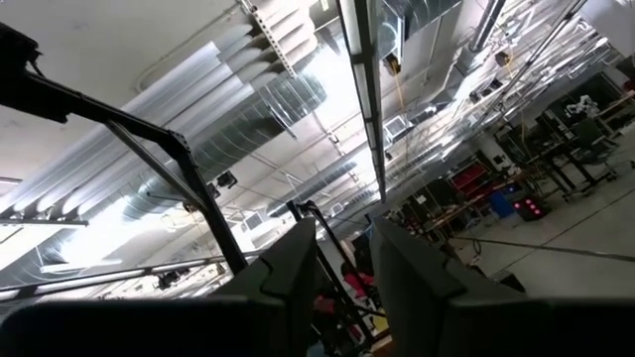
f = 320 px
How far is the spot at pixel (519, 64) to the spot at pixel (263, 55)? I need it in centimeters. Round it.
It's about 486 cm.

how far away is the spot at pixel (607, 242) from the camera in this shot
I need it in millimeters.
About 3462 mm from the camera.

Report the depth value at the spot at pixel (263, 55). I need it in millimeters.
2057 mm, roughly.

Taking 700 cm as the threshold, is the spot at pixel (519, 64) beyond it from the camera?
Nope

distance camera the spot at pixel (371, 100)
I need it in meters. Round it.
I'd estimate 2.80 m.

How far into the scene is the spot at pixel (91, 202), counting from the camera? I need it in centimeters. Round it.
Estimated at 253 cm.

